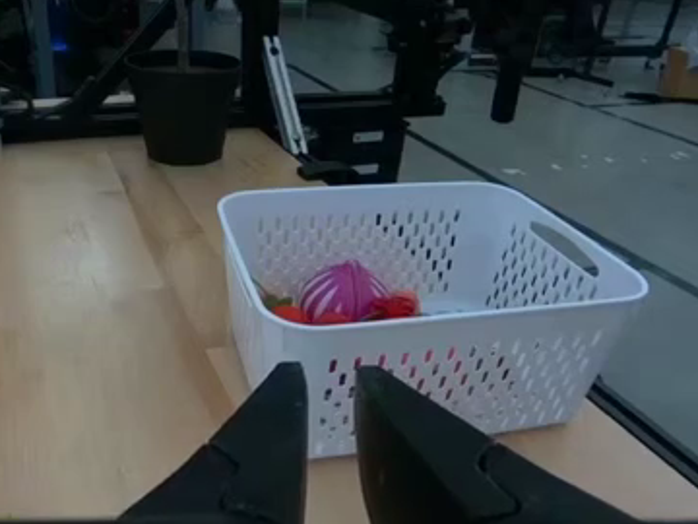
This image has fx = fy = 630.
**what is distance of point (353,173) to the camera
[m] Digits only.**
0.667

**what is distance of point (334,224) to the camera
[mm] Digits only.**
401

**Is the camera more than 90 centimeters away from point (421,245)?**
nope

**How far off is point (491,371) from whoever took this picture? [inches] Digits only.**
11.6

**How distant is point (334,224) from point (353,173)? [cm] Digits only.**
27.5

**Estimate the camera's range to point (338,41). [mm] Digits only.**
4879

